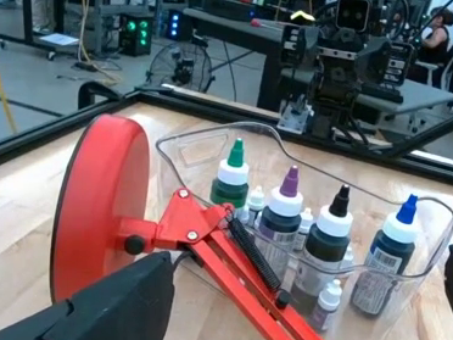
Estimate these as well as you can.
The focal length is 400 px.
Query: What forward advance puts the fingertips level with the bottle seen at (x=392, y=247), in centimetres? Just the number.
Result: 20.1
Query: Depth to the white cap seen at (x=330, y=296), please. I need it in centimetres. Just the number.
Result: 32.6
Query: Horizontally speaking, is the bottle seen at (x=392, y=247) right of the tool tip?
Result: Yep
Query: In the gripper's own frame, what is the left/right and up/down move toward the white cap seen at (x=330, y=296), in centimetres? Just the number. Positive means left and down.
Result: (-3.9, 13.9)
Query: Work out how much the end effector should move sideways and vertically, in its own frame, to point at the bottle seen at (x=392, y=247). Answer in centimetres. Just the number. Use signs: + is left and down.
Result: (-9.3, 10.5)
